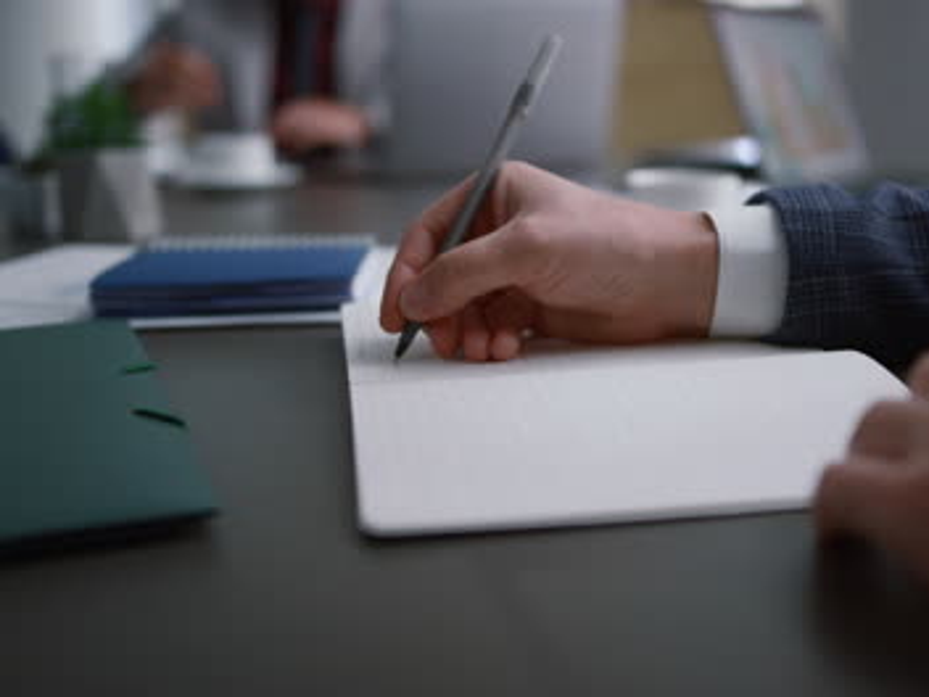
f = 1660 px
1. Depth to the point at column 547, row 246, please. Answer in millimetres. Just the number.
750
2. Is the blue notebook at column 228, row 278 less than 600 mm from the camera? (yes/no)
No
3. If I'm looking through this camera, how far away is the white shirt cuff? Answer in millimetres. Just the number.
771
4. distance camera the open notebook at column 592, row 431
Answer in millimetres. Just the number.
641
5. Is the white coffee cup at column 684, row 188 at a shallower depth than the point at column 666, row 257? (yes/no)
No
6. What distance is the point at column 381, row 568 from the camera at? Answer in millimetres. Just the number.
568
7. the depth at the point at column 455, row 510? Answer in millimetres. Just the number.
587
